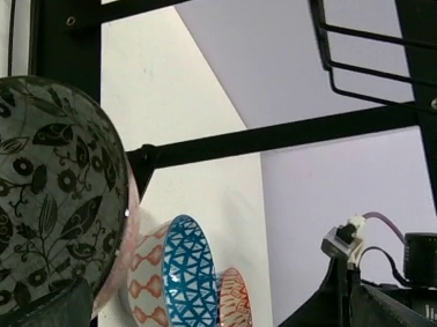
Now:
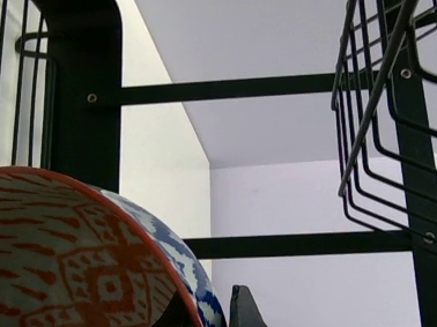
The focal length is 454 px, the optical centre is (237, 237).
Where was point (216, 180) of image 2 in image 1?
[270, 169]
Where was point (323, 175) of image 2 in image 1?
[380, 150]
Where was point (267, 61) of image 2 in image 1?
[299, 24]
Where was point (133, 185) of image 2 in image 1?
hidden
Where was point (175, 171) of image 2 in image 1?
hidden
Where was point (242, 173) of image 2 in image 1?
[295, 159]
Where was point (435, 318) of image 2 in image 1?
out of view
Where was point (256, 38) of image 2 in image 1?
out of view
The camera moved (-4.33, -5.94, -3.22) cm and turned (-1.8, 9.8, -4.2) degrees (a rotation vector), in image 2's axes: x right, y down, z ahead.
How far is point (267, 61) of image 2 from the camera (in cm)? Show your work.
In image 1: (299, 24)
Lens distortion: small
Without the rotation = (299, 24) rotated by (1.8, -9.8, 4.2) degrees = (237, 11)
Disparity in y = 11 - 61 = -50 px
Pixels from centre = 11 - 237 = -226 px
Depth = (focal length * move down - pixels from centre * move ahead) / disparity = (454 * (-5.94) - (-226) * (-3.22)) / (-50) = (-2696.76 - 727.72) / (-50) = -3424.48 / (-50) = 68.5 cm
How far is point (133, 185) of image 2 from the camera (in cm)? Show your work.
In image 1: hidden, so can't triangulate
Depth: about 50.6 cm
